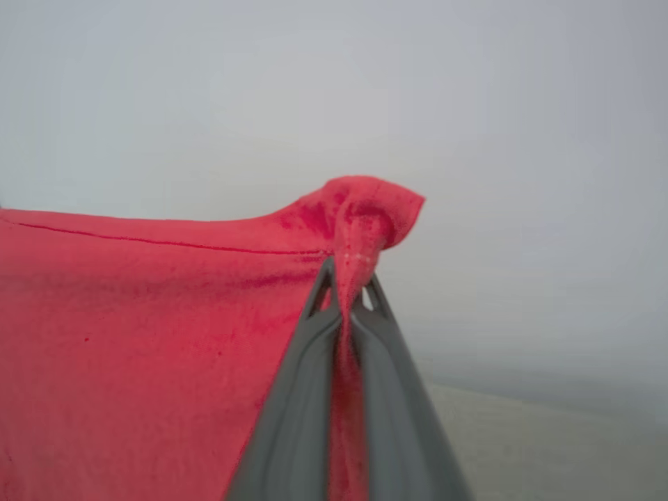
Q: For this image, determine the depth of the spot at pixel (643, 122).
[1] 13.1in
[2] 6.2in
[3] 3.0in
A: [1]
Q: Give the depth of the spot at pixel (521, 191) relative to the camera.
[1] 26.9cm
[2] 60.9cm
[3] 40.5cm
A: [3]
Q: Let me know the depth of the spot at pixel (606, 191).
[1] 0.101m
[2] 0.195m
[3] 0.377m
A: [3]
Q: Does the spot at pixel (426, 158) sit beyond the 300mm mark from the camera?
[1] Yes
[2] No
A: [1]
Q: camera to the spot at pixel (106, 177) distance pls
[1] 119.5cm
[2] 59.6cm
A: [2]
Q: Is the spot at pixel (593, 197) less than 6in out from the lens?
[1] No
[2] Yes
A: [1]
